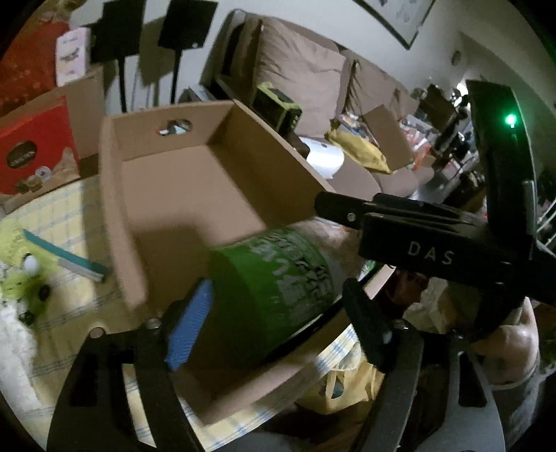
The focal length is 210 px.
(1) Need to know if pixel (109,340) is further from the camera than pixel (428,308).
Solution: No.
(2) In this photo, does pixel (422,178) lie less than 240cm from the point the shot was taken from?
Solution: Yes.
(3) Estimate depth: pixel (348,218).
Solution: Roughly 12.6cm.
